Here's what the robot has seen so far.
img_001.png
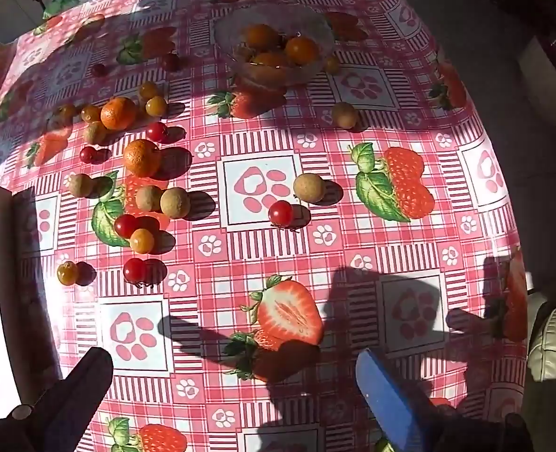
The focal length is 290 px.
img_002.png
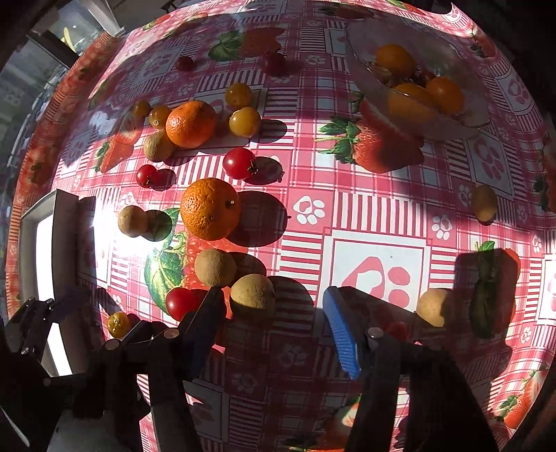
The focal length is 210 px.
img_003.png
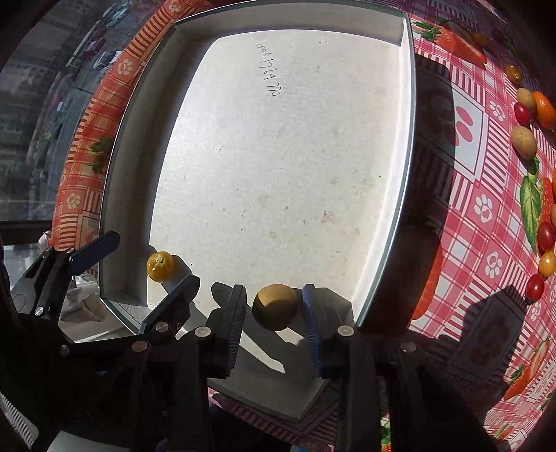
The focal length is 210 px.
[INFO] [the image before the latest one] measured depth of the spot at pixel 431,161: 12.2 cm
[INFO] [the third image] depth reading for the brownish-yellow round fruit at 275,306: 11.2 cm
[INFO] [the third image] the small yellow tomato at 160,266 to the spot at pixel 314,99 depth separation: 2.6 cm
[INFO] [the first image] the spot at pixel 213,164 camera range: 26.3 cm
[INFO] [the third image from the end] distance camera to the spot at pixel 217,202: 25.3 cm
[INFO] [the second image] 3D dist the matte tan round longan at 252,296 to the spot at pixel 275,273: 2.6 cm
